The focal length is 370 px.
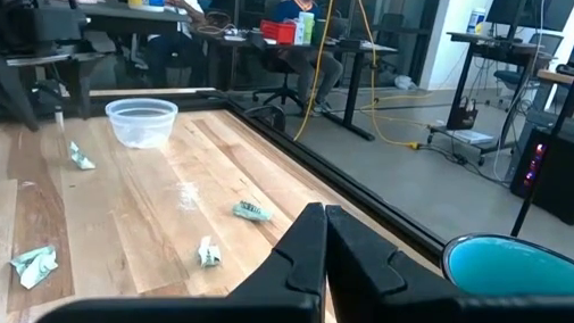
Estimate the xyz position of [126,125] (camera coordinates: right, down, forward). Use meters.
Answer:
(-0.241, -0.054, 0.555)

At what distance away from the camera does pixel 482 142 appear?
3.164 meters

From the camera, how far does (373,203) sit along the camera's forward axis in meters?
0.469

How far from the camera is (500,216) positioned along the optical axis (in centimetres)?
230.3

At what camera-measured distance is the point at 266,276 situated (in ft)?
0.212

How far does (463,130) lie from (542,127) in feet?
3.159

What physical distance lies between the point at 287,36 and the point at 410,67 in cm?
274.1

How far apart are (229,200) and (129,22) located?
3.016 ft

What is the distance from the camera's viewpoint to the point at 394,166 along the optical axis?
2.837 metres

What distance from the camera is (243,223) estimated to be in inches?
16.39

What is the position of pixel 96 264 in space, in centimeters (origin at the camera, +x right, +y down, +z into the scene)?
(-17.2, 9.2, 33.4)

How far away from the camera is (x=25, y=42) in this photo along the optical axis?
1.313 feet

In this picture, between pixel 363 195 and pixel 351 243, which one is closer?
pixel 351 243

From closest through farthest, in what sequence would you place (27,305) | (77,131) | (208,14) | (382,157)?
(27,305) → (77,131) → (208,14) → (382,157)

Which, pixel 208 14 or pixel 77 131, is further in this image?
pixel 208 14

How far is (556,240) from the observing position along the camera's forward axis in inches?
82.03

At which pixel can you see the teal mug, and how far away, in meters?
(527, 279), 0.241 meters

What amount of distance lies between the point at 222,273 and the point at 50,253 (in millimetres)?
158
